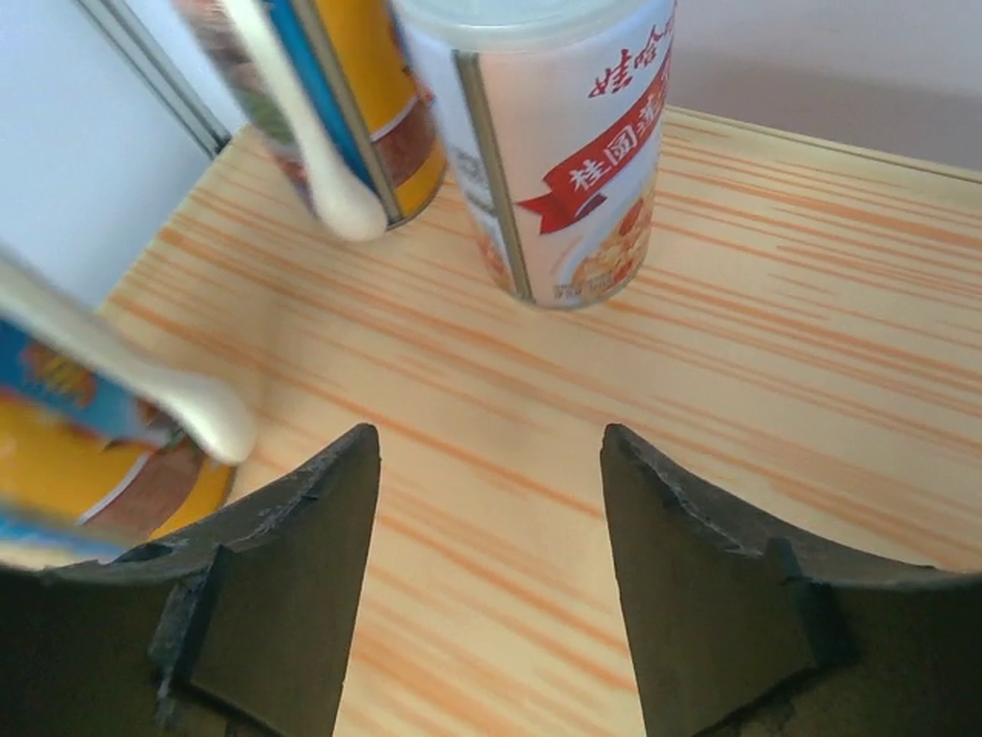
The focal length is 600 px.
Query: Is the end effector's horizontal position to the left of the white-lidded can near (547, 88)? Return JSON.
Result: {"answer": true}
Query: Express, in the camera's frame, the shift needed to bring the white lid near (468, 23) to the location of the white-lidded can near (547, 88): left/right, up/down, forward/back. (in cm) Count right and down and forward as positive. Return JSON.
Result: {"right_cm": 1.7, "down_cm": 0.9, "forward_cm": 0.8}
